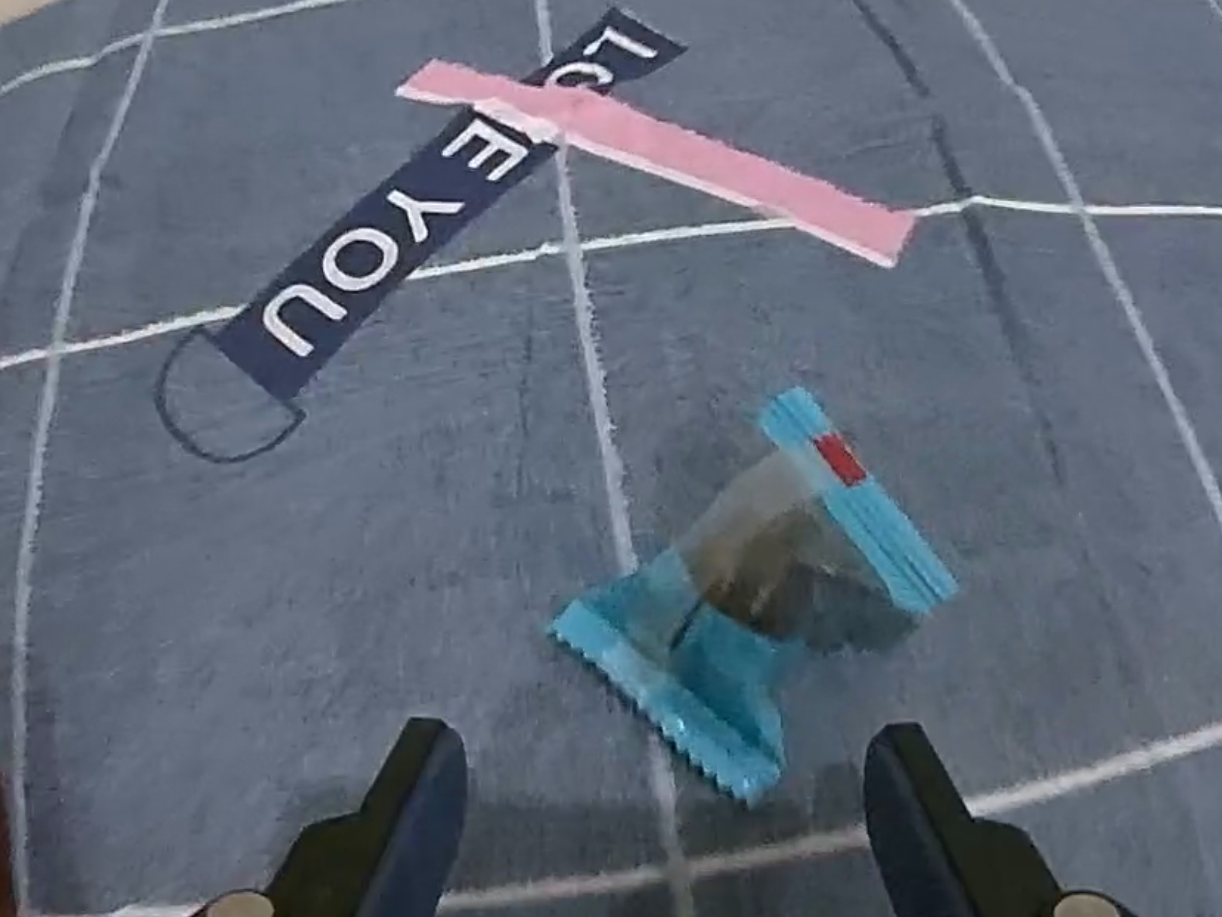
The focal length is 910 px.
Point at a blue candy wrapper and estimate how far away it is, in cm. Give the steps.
Position in the image: (805, 558)
Edge pixels: (647, 717), (879, 484)
Size in pixels = √((879 − 647)² + (717 − 484)²) = 329 px
Actual size ≈ 5.3 cm
Distance = focal length × actual size ÷ size in pixels = 910 × 5.3 ÷ 329 = 14.7 cm
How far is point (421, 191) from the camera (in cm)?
19.7
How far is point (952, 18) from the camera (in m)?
0.233
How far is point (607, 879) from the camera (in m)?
0.136
